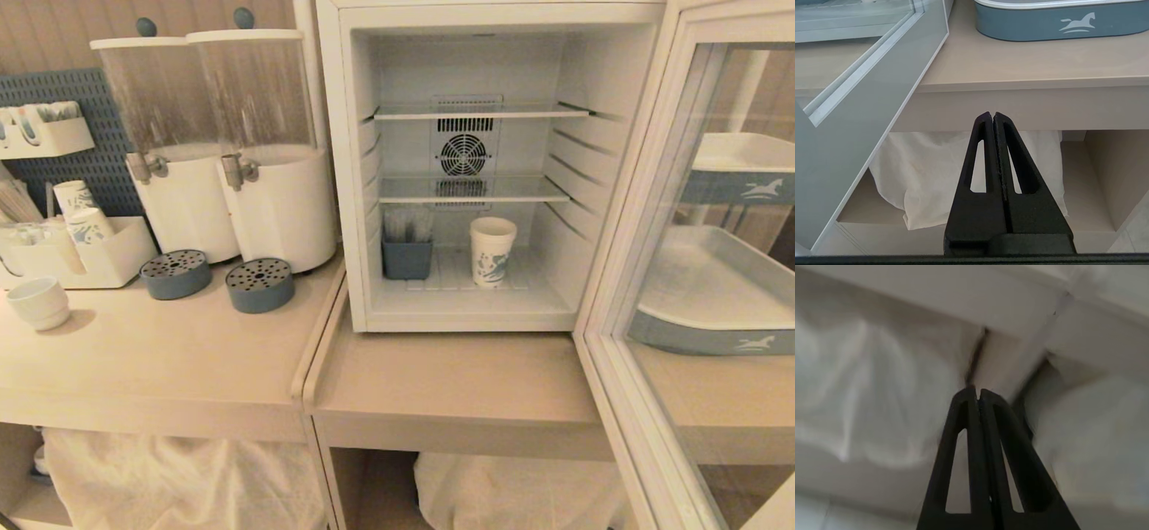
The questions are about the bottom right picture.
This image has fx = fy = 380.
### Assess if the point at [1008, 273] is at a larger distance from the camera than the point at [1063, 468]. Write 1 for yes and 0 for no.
0

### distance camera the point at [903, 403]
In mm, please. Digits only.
772

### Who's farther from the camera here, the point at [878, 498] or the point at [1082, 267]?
point at [878, 498]

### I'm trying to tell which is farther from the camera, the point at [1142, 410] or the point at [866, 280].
point at [1142, 410]

